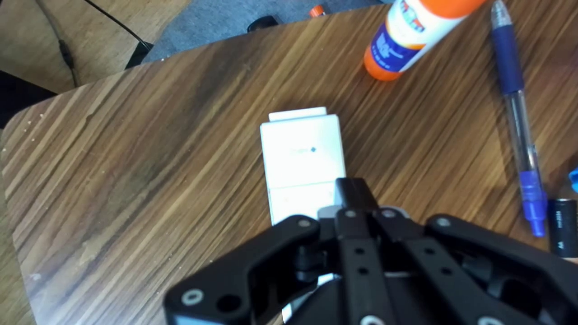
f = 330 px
- Would you say the battery near 562,227 lies more than 30cm from where the camera is? Reply YES or NO.
= NO.
- Would you say the surface at 163,40 lies more than 30cm from where the camera is? Reply YES or NO.
= YES.
- Would you say the surface at 236,118 lies more than 10cm from where the camera is? Reply YES or NO.
= YES.
- Would you say the surface at 29,294 lies more than 38cm from where the camera is? Reply YES or NO.
= NO.
- Would you say the surface at 300,49 lies more than 40cm from where the camera is? Reply YES or NO.
= NO.
- Would you say the surface at 398,281 lies more than 20cm from where the camera is? Reply YES or NO.
= NO.
- Q: distance between the surface at 236,118 and the battery near 562,227, in cm? Leave out the unit.
= 19.8
